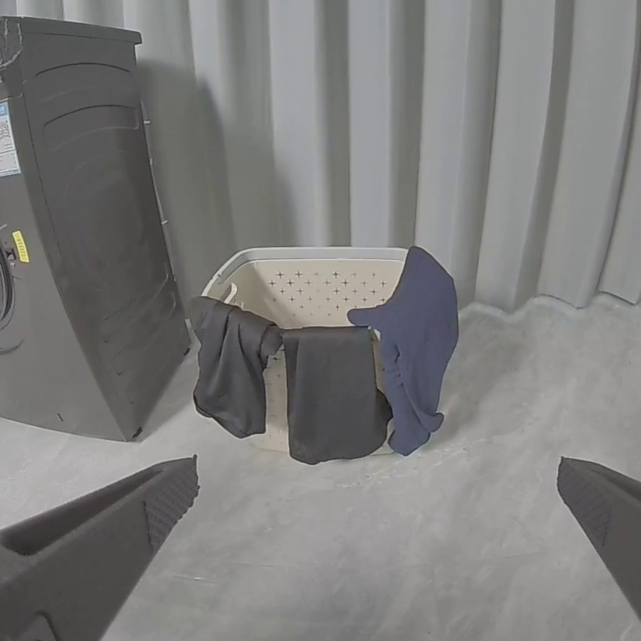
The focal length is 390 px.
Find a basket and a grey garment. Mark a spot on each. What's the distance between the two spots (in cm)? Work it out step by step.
Basket: at (289, 286), depth ≈ 84.3 cm
Grey garment: at (339, 417), depth ≈ 60.6 cm
Gap across the image ≈ 23.8 cm
Depth gap = 84.3 - 60.6 = 23.7 cm
Total distance = √(gap across the image² + depth gap²) = √(23.8² + 23.7²) = 33.6 cm
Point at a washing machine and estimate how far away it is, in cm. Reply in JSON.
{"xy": [10, 230], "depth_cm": 50.4}
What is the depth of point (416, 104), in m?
0.977
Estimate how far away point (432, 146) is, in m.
1.026
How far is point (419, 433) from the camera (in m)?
0.632
